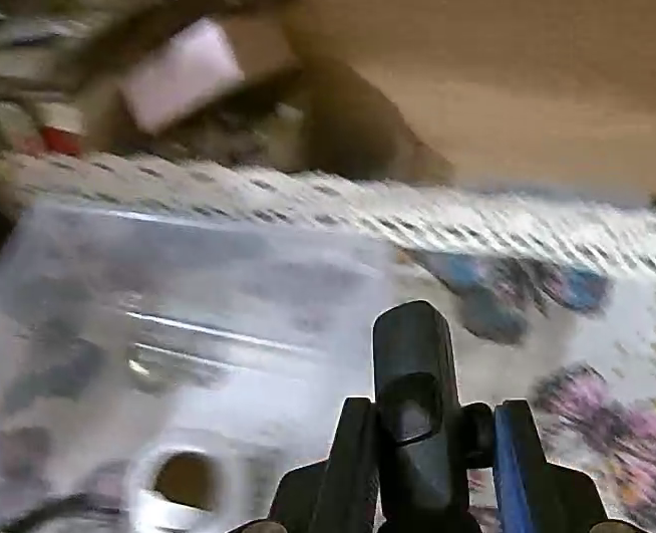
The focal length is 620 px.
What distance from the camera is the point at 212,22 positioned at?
0.29 metres

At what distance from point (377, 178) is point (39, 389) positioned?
23.1 cm

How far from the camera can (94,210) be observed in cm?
34.2

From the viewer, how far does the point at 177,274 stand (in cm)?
31.7

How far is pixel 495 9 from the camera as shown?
0.30 m

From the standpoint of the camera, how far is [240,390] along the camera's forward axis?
0.27m

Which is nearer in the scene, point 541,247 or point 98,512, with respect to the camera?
point 98,512

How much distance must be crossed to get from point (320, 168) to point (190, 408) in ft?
0.53

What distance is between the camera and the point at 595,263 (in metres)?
0.28

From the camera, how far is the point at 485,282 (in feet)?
0.93

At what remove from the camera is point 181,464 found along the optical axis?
0.20m

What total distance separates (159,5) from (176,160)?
3.90 inches

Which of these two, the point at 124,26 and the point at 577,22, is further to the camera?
the point at 124,26

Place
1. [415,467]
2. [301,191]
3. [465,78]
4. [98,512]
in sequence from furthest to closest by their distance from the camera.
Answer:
[465,78] → [301,191] → [98,512] → [415,467]

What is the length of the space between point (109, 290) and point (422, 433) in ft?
0.81

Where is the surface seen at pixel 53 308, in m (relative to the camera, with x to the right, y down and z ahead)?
(-0.153, 0.023, 0.320)

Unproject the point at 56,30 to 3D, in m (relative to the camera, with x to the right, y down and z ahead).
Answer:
(-0.147, -0.121, 0.288)

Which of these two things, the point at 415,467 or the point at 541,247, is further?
the point at 541,247

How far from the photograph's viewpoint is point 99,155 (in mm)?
326

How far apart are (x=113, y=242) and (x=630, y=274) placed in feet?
0.90

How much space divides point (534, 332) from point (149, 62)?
24.0 centimetres

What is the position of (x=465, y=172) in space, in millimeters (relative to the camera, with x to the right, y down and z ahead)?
(86, -59, 379)

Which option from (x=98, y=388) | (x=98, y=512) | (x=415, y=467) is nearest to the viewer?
(x=415, y=467)
